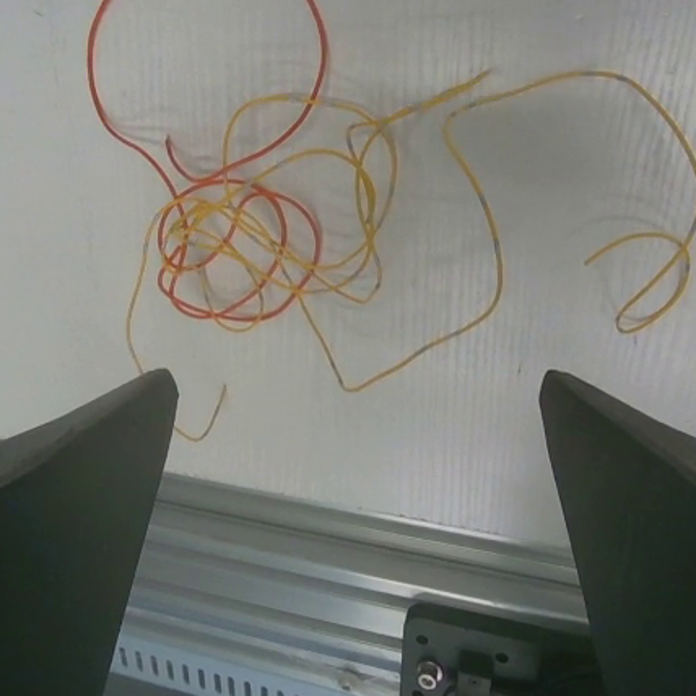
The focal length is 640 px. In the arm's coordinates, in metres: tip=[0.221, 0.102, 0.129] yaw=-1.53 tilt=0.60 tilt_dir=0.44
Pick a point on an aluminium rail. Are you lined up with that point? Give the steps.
Aluminium rail: pixel (324, 566)
Going straight down, the gripper lands at: (439, 250)
Gap right in the picture ≈ -0.055 m
Gap up in the picture ≈ -0.177 m
Picture right, in the arm's axes = (cos(yaw), sin(yaw)) = (cos(-1.53), sin(-1.53)) = (0.041, -0.999)
Picture up, in the arm's axes = (-sin(yaw), cos(yaw)) = (0.999, 0.041)
Move = gap right × picture right + gap up × picture up = -0.055 × (0.041, -0.999) + (-0.177) × (0.999, 0.041) = (-0.179, 0.048) m
Goal = tip + move = (0.221, 0.102) + (-0.179, 0.048) = (0.042, 0.150) m
Distance to move = √((-0.179)² + 0.048²) = 0.185 m
Lined up (within 0.02 m)? 0.185 ≥ 0.02, so no
